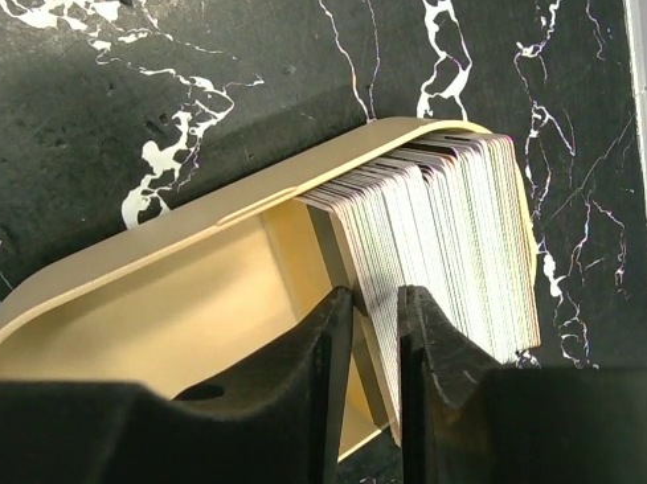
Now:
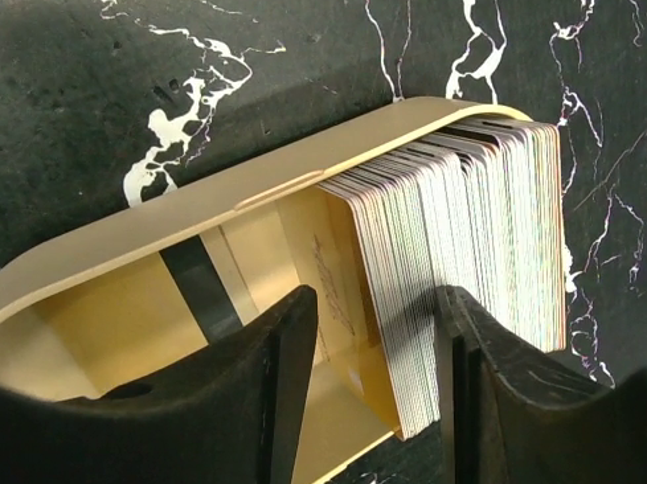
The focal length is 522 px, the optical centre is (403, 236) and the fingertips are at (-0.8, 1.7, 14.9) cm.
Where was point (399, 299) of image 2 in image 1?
[374, 299]
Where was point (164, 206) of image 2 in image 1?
[160, 225]
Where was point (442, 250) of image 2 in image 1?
[410, 253]
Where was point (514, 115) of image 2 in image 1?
[473, 129]
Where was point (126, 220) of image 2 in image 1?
[126, 239]
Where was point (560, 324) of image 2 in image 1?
[532, 324]
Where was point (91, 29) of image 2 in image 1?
[89, 74]
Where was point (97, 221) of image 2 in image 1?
[98, 243]
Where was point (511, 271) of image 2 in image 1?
[479, 273]
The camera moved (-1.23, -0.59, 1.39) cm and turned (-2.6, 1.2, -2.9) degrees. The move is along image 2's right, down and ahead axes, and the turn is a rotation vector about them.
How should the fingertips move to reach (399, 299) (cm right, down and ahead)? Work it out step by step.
Same point in image 1: (374, 299)
Lens distortion: small
With the camera's turn undone = (374, 299) rotated by (2.6, -1.2, 2.9) degrees = (361, 273)
Shift in x = 361 - 399 = -38 px
Pixels from centre = 361 - 403 = -42 px
Depth = (focal length * move right - pixels from centre * move ahead) / shift = (522 * (-1.23) - (-42) * 1.39) / (-38) = (-642.06 - (-58.38)) / (-38) = -583.68 / (-38) = 15.4 cm
Right of the camera = (x - centre x) * depth / focal length = (399 - 403) * 15.4 / 522 = -0.1 cm
Down from the camera = (y - centre y) * depth / focal length = (299 - 236) * 15.4 / 522 = 1.9 cm
Offset = (right, down, depth) - fingertips = (-0.1, 1.9, 15.4) - (-0.8, 1.7, 14.9) = (0.7, 0.2, 0.5) cm
Would the fingertips close on that exact spot? yes
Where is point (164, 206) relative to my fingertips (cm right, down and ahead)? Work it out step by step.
Same point in image 1: (160, 225)
Lens distortion: small
With the camera's turn undone = (160, 225) rotated by (2.6, -1.2, 2.9) degrees = (147, 188)
Shift in y = 188 - 206 = -18 px
Pixels from centre = 188 - 236 = -48 px
Depth = (focal length * move down - pixels from centre * move ahead) / shift = (522 * (-0.59) - (-48) * 1.39) / (-18) = (-307.98 - (-66.72)) / (-18) = -241.26 / (-18) = 13.4 cm
Right of the camera = (x - centre x) * depth / focal length = (164 - 403) * 13.4 / 522 = -6.1 cm
Down from the camera = (y - centre y) * depth / focal length = (206 - 236) * 13.4 / 522 = -0.8 cm
Offset = (right, down, depth) - fingertips = (-6.1, -0.8, 13.4) - (-0.8, 1.7, 14.9) = (-5.3, -2.5, -1.5) cm
Would the fingertips close on that exact spot? no
